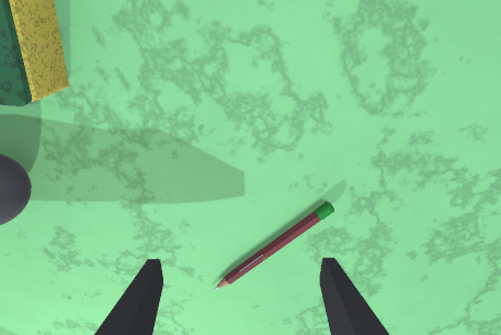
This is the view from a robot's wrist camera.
Q: So if I just push forward from here, do I pass within 24 millimeters of the pencil?
A: nope
Q: Depth reading at the pencil (millimeters)? Just the number.
A: 208
Q: How far must I push the gripper forward so the fingertips line up with the spot at column 385, row 216 (millimeters)? Just the number.
A: 61
Q: Q: lateral offset of the spot at column 385, row 216 from the end effector's fingertips. Give it in millimeters. Just the number. Count right as positive.
A: 94
